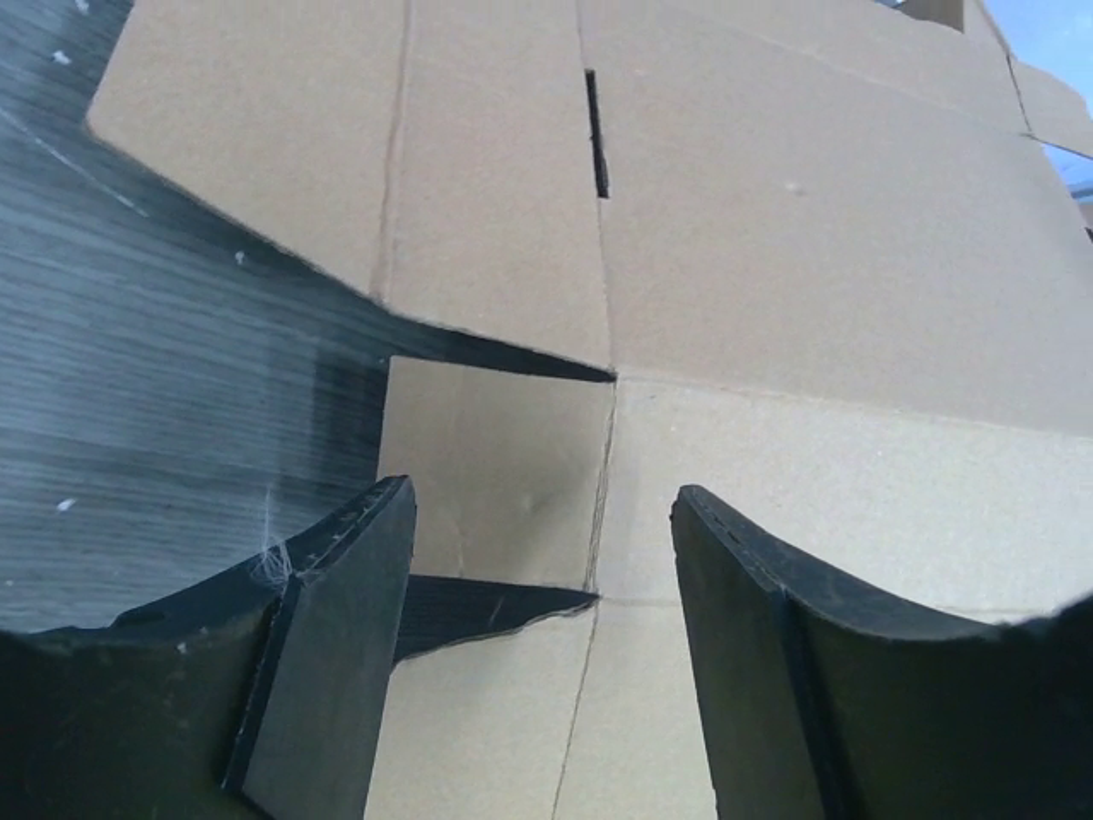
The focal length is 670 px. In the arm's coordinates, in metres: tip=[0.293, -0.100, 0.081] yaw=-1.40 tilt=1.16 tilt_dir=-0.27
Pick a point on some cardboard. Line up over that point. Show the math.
Cardboard: at (723, 263)
Going straight down, the gripper lands at: (444, 486)
Gap right in the picture ≈ 0.080 m
Gap up in the picture ≈ 0.070 m
Picture right, in the arm's axes = (cos(yaw), sin(yaw)) = (cos(-1.40), sin(-1.40)) = (0.170, -0.985)
Picture up, in the arm's axes = (-sin(yaw), cos(yaw)) = (0.985, 0.170)
Move = gap right · picture right + gap up · picture up = 0.080 · (0.170, -0.985) + 0.070 · (0.985, 0.170) = (0.083, -0.067) m
New position = tip + move = (0.293, -0.100) + (0.083, -0.067) = (0.376, -0.167) m
Distance to move = √(0.083² + (-0.067)²) = 0.107 m
Already lined up (within 0.02 m)? 0.107 ≥ 0.02, so no
